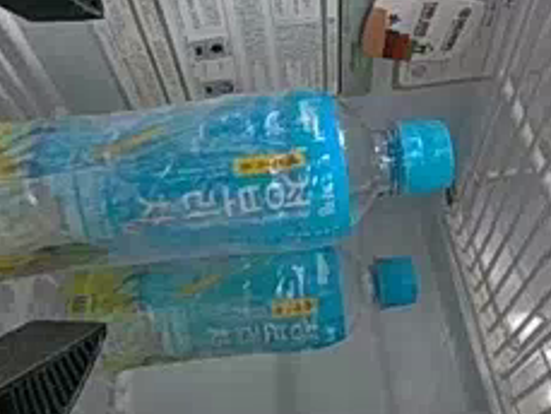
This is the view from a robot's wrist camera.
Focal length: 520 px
- Find the true width of the blue cap at (393, 273).
a: 2.5 cm
b: 5.4 cm
- a: 2.5 cm
- Where along the depth axis is the blue cap at (393, 273), counting from the camera?
a: 232.4 cm
b: 30.2 cm
c: 117.7 cm
d: 59.6 cm
- b: 30.2 cm
